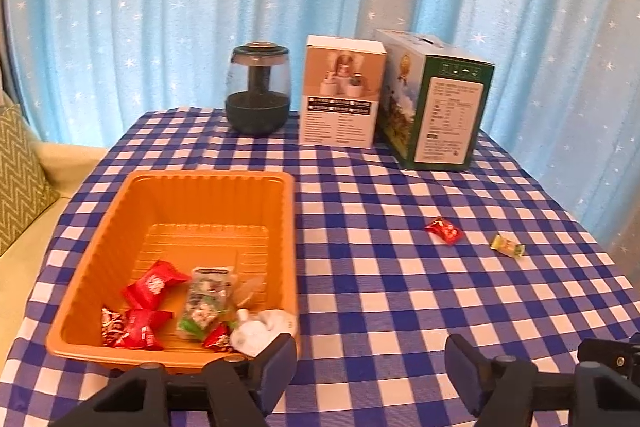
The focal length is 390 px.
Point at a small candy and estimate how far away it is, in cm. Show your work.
Pixel: (440, 227)
Endpoints: (431, 221), (458, 239)
Apparent span = √((458 - 431)² + (239 - 221)²) = 32 px
Real span ≈ 4.4 cm
Depth = focal length × real span / apparent span = 390 × 4.4 / 32 = 53.6 cm
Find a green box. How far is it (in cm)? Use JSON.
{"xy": [434, 90], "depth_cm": 56.3}
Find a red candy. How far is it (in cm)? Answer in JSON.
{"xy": [143, 294], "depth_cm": 33.5}
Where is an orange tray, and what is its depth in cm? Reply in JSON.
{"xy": [203, 218], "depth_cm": 45.4}
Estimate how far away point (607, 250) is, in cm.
121.8
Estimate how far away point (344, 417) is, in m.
0.302
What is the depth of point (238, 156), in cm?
60.8
